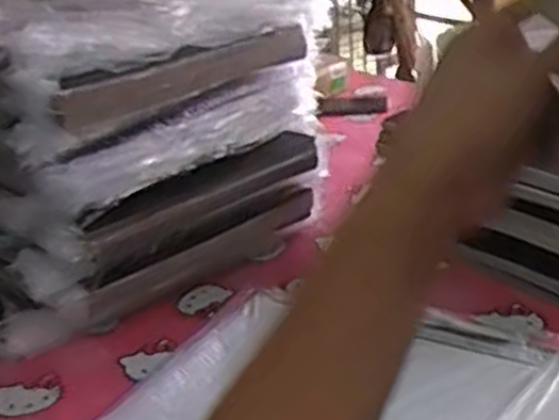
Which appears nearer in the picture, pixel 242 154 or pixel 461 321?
pixel 461 321

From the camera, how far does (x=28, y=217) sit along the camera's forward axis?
0.991 meters

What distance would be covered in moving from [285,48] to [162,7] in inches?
7.57

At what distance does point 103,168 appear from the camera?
972 millimetres

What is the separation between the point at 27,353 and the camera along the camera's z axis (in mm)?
1048

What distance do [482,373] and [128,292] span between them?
18.68 inches

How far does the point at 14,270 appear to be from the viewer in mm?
1002

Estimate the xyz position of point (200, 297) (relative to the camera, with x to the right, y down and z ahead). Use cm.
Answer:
(-11.1, 12.4, 111.3)

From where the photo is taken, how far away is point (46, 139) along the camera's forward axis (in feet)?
3.085

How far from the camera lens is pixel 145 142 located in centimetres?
100.6

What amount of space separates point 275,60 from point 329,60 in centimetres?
70.1

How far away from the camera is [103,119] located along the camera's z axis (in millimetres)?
977

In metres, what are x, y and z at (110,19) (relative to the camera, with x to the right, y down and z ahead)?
(-0.212, -0.238, 1.026)

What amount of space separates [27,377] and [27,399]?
0.096 metres

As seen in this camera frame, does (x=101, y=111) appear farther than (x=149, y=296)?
No

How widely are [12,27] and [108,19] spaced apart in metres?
0.121

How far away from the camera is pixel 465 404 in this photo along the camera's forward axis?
0.805 meters

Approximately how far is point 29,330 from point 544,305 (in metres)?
0.698

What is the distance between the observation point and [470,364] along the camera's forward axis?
0.862 m

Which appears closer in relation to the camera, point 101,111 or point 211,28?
point 101,111

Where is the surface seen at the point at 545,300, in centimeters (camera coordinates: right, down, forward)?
(37.8, 12.7, 109.4)
